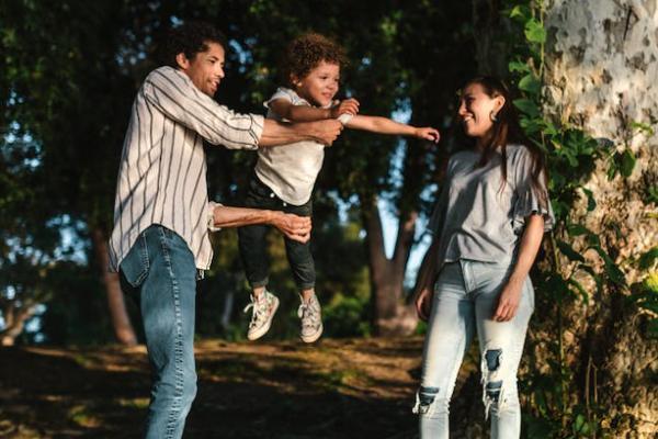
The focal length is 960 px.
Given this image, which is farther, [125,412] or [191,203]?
[125,412]

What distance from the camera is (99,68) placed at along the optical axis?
1282 centimetres

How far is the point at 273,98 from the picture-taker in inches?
185

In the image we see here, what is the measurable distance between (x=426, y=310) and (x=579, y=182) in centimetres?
129

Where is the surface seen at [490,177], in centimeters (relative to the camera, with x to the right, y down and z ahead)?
(75, -20, 448)

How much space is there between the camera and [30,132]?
10.7 m

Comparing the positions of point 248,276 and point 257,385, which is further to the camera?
point 257,385

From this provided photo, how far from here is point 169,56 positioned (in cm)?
431

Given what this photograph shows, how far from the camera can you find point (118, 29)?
1334cm

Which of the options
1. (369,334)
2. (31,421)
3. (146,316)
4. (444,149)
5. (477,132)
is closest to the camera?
(146,316)

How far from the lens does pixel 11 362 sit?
11.1 m

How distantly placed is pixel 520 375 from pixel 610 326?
598 mm

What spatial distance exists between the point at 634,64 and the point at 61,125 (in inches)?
324

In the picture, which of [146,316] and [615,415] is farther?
[615,415]

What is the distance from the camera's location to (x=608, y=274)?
5379mm

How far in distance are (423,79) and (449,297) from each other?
8.42 metres

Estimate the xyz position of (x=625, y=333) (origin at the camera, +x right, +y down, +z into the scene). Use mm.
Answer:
(1687, 645, 5484)

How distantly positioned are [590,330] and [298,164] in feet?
6.56

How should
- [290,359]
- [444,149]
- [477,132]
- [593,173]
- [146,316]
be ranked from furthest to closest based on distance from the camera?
[444,149] > [290,359] > [593,173] > [477,132] > [146,316]

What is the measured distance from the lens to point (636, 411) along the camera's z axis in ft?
18.0

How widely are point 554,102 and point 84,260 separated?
88.8 ft

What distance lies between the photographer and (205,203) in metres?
4.22

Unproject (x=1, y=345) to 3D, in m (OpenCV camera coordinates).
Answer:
(-4.22, 1.62, 12.43)
